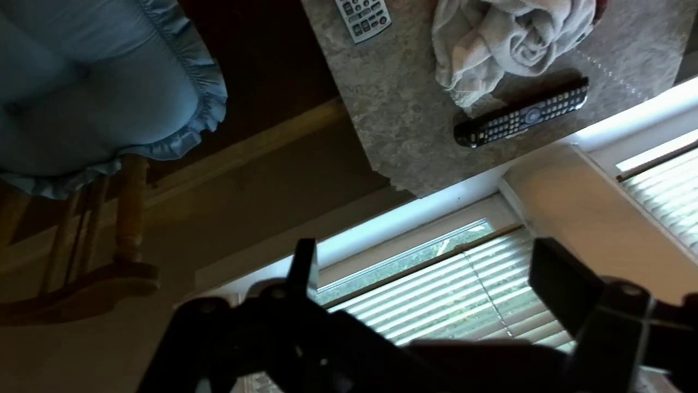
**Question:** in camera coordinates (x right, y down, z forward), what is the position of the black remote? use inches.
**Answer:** [9.3, -4.6, 23.8]

